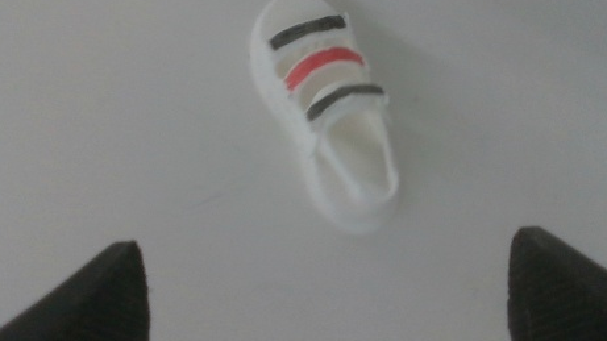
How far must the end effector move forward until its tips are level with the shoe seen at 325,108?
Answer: approx. 16.2 centimetres
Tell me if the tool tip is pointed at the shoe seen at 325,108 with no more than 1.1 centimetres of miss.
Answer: no
